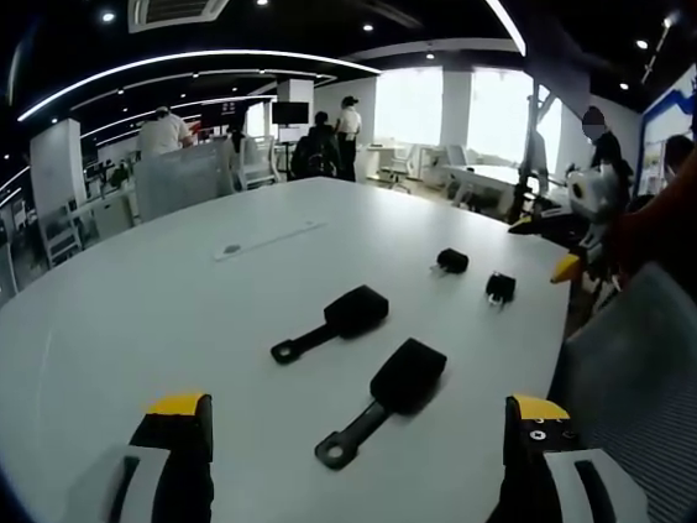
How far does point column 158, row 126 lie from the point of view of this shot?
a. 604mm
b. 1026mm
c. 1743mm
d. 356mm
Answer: c
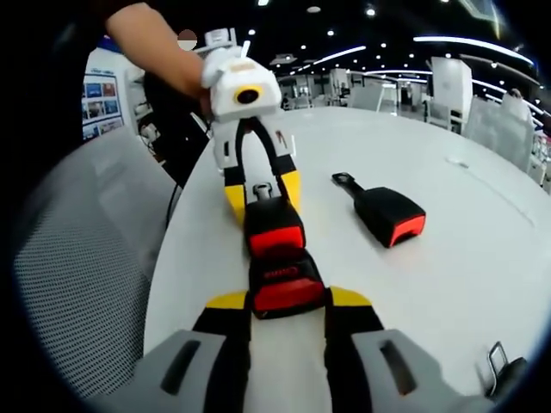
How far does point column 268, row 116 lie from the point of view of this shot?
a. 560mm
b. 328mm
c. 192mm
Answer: c
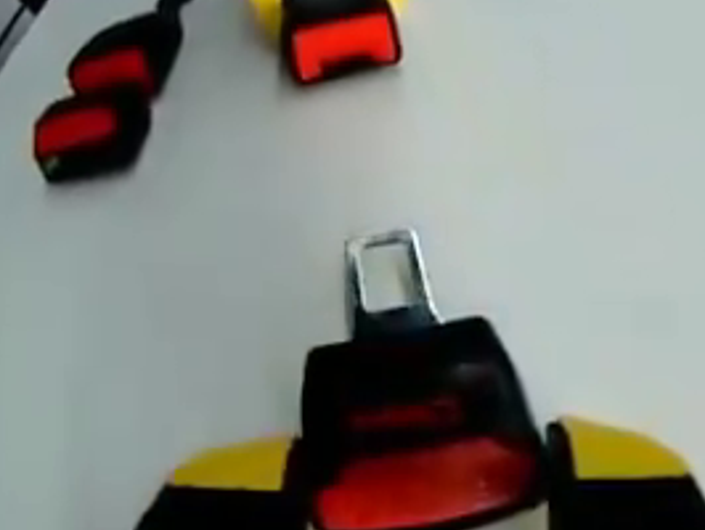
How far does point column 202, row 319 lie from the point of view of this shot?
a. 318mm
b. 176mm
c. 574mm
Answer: b
